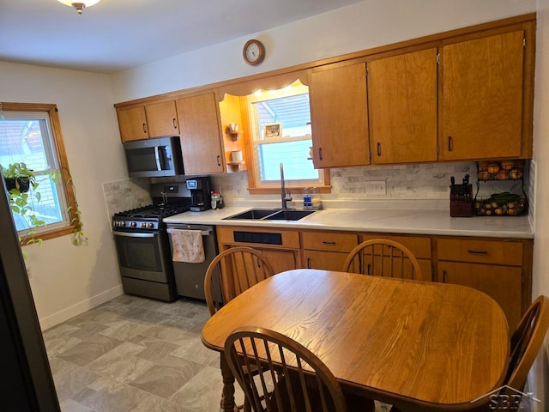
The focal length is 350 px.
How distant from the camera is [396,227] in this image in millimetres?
2346

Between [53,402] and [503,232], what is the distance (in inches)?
87.9

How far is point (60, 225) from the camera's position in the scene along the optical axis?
135 inches

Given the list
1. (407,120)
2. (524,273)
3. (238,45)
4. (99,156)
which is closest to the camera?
(524,273)

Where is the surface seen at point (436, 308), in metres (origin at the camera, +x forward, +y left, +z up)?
(1.38, -0.65, -0.41)

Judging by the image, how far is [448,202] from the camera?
2.68 m

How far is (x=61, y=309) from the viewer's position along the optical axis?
339cm

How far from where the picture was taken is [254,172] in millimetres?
3584

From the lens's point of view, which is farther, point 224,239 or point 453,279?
point 224,239

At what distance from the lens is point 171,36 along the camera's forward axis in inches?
111

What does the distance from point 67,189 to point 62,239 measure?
50cm

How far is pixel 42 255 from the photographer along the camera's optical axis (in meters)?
3.24

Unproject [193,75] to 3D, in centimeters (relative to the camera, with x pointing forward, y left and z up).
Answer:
(332, 78, 126)

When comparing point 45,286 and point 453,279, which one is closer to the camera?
point 453,279

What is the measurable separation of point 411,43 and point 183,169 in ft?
7.88

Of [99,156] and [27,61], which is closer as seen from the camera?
[27,61]

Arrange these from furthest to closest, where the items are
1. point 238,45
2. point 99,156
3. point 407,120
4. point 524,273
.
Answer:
1. point 99,156
2. point 238,45
3. point 407,120
4. point 524,273

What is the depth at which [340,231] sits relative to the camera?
2555 millimetres

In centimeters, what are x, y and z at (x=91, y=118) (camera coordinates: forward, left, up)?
(367, 195, 93)

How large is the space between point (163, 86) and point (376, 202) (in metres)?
2.39

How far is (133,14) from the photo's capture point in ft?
7.59

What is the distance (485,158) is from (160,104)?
9.60ft

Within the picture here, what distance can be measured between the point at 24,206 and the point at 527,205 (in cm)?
393
